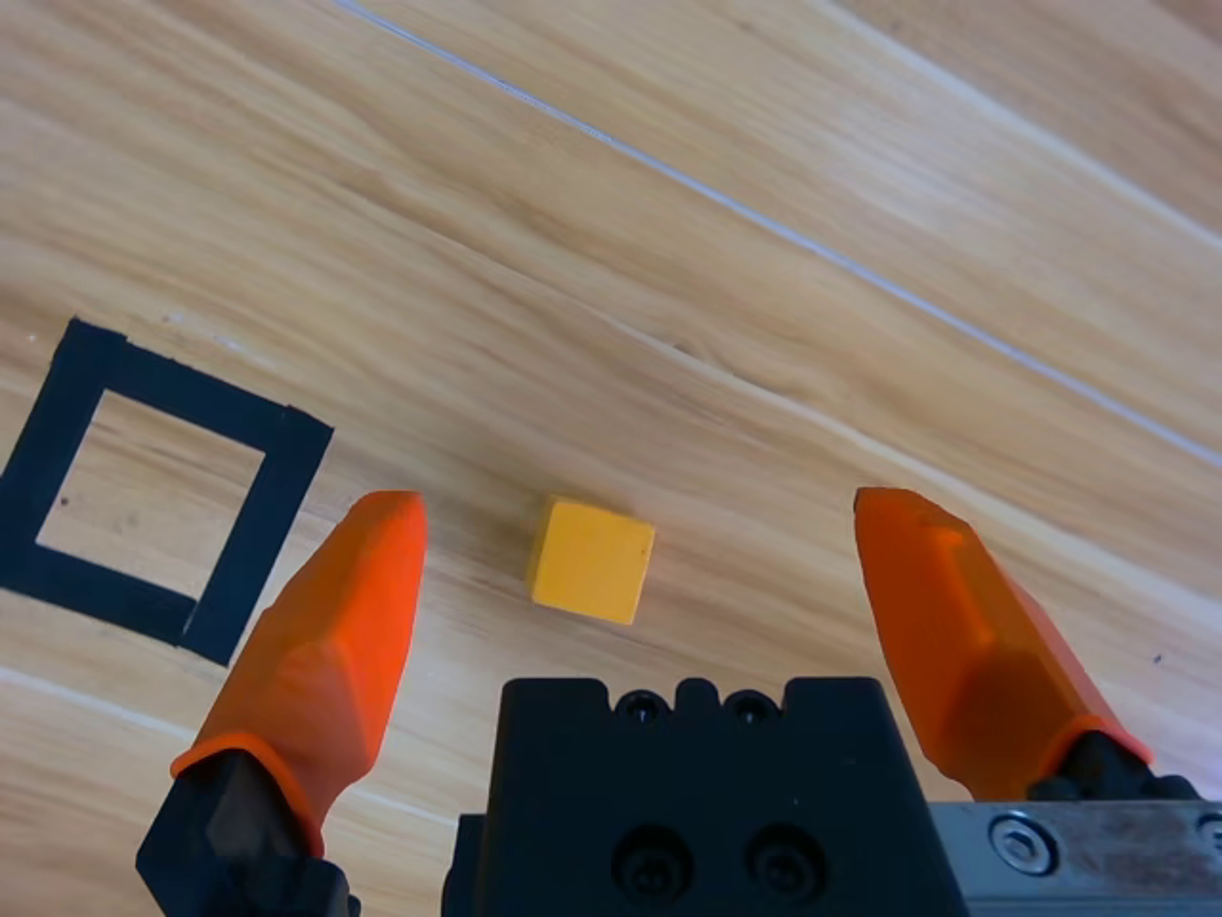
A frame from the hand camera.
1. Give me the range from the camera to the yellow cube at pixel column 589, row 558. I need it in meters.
0.272 m
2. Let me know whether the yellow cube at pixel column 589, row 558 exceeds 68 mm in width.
No
